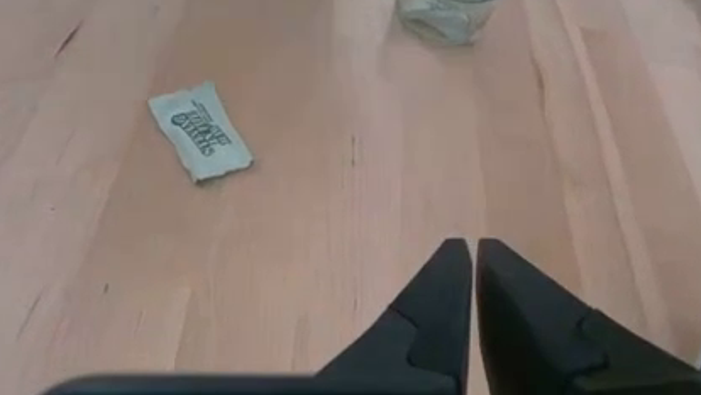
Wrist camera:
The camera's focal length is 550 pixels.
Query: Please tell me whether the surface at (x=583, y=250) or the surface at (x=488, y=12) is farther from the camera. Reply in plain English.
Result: The farther one is the surface at (x=488, y=12).
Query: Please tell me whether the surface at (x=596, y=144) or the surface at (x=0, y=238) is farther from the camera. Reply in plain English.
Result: The farther one is the surface at (x=596, y=144).
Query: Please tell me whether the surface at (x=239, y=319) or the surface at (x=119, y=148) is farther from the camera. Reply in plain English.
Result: The farther one is the surface at (x=119, y=148).
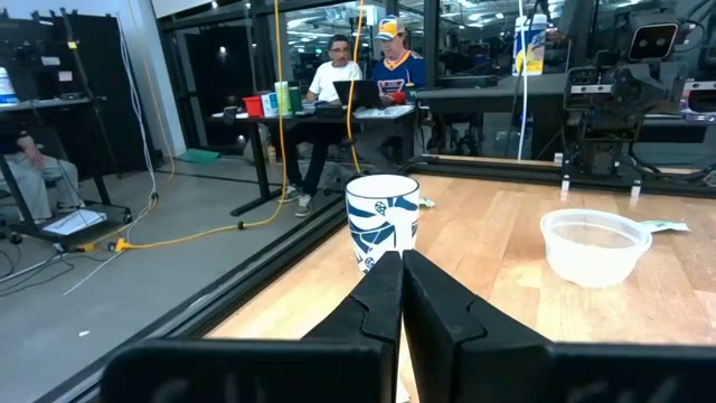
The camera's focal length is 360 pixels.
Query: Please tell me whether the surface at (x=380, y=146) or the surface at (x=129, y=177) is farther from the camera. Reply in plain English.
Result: The farther one is the surface at (x=129, y=177).
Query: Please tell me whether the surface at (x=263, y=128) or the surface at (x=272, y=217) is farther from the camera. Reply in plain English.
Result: The farther one is the surface at (x=263, y=128).
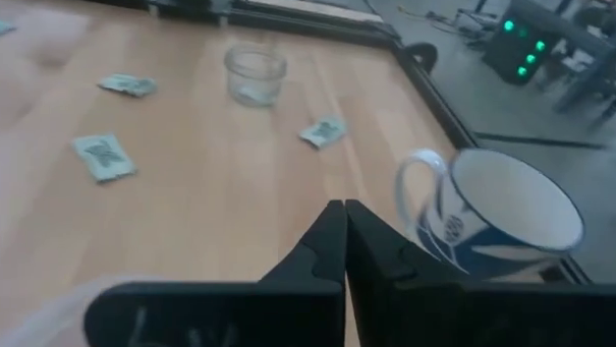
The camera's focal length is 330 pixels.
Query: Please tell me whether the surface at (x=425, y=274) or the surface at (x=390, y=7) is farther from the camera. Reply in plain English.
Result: The farther one is the surface at (x=390, y=7).
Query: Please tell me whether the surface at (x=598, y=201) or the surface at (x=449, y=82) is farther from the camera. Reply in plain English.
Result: The farther one is the surface at (x=449, y=82).
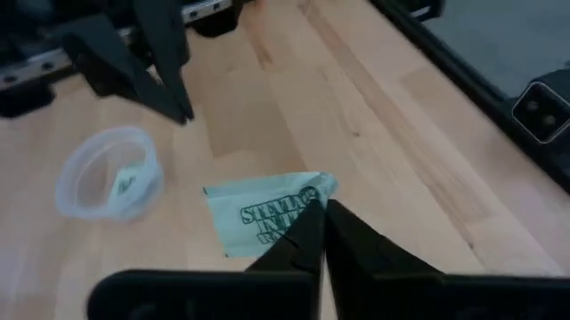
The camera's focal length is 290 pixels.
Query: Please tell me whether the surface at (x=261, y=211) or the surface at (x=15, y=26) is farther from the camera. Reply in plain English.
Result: The farther one is the surface at (x=15, y=26).
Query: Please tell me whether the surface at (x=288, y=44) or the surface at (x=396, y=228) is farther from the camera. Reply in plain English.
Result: The farther one is the surface at (x=288, y=44).
